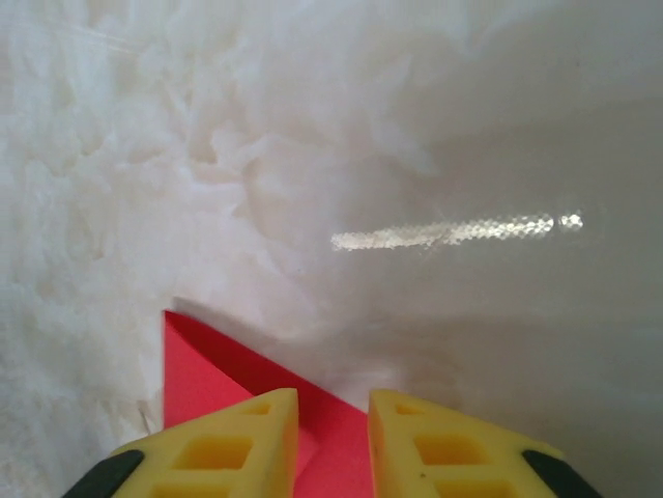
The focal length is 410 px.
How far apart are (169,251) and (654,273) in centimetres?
13.9

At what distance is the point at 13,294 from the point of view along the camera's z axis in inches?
9.63

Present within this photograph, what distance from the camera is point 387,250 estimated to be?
98 mm

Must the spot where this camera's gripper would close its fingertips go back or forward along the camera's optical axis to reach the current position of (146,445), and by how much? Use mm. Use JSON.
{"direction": "back", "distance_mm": 28}

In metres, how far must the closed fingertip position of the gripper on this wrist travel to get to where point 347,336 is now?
0.020

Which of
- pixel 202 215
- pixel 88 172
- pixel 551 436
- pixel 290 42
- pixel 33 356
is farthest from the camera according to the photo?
pixel 33 356

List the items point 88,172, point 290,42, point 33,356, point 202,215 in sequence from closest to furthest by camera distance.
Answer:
1. point 290,42
2. point 202,215
3. point 88,172
4. point 33,356

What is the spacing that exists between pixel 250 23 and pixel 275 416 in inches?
3.98

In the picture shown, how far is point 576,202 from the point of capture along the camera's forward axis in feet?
0.245

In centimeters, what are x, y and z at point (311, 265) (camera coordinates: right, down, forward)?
(-0.6, 0.3, 11.2)

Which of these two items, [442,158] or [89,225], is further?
[89,225]

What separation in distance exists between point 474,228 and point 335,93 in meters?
0.047

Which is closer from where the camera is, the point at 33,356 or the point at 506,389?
the point at 506,389

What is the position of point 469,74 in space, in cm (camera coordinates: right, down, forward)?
(2.8, -3.6, 8.2)

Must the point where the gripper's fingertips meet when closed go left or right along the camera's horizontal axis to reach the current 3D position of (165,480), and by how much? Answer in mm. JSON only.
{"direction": "left", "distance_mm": 24}

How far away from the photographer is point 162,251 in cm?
15.0

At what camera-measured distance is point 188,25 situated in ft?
0.412

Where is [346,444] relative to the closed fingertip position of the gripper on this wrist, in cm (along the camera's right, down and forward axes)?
(0.3, 1.7, 1.8)

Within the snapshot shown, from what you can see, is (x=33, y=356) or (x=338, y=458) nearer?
(x=338, y=458)

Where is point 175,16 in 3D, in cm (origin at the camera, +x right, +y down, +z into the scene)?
(-5.0, -7.5, 12.8)

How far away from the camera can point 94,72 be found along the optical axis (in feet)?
0.522

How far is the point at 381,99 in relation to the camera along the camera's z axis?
9.3 centimetres

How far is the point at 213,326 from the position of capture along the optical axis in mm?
139

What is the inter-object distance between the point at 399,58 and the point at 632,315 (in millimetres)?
69

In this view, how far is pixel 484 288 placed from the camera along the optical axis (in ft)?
0.283

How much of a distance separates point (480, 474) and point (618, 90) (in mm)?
66

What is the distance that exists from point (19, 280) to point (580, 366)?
28.1 cm
